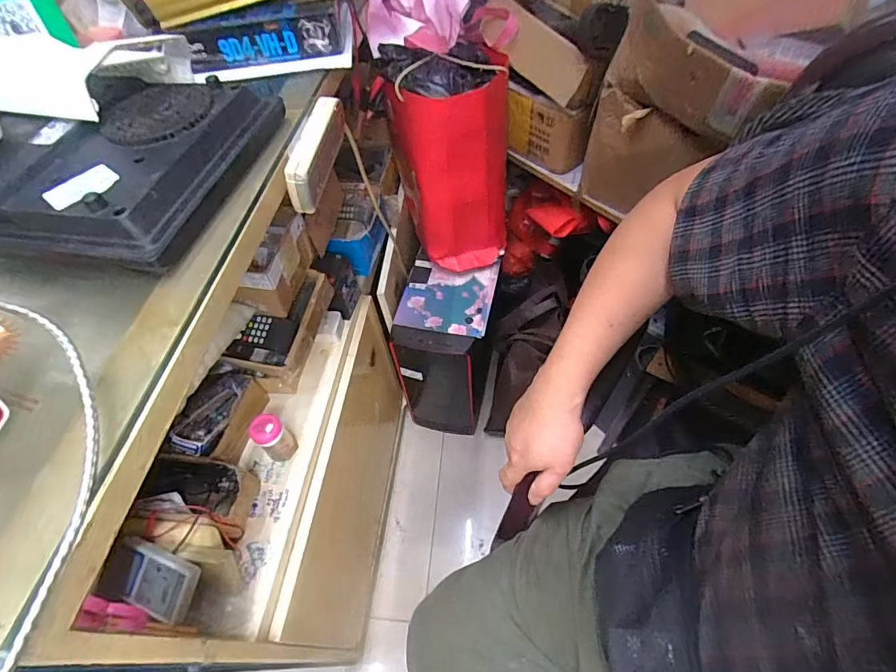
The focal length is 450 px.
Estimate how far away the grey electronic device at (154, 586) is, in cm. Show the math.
Edge pixels: (106, 561), (193, 597)
Physical size ≈ 10.9 cm
Apparent size = sqrt((193 - 106)^2 + (597 - 561)^2) = 94 px
Distance = focal length * physical size / apparent size = 450 * 10.9 / 94 = 52.2 cm
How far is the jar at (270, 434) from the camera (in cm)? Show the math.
Edge pixels: (254, 418), (292, 456)
Physical size ≈ 7.9 cm
Apparent size = sqrt((292 - 254)^2 + (456 - 418)^2) = 54 px
Distance = focal length * physical size / apparent size = 450 * 7.9 / 54 = 65.8 cm
